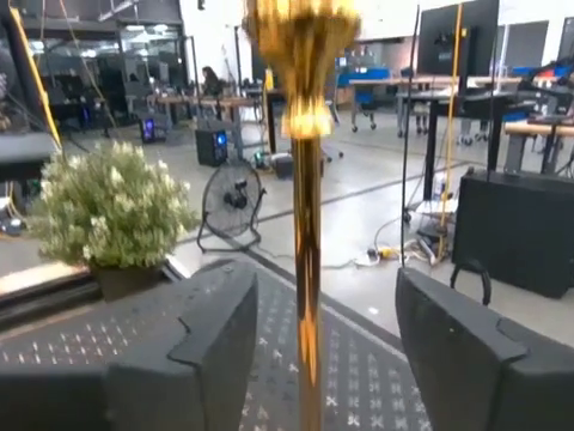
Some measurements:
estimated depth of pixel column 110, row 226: 17.1 in
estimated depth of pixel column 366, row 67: 248.9 in
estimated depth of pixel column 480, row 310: 3.0 in
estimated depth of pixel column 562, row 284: 75.2 in
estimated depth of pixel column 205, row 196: 101.6 in
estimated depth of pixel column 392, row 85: 256.6 in
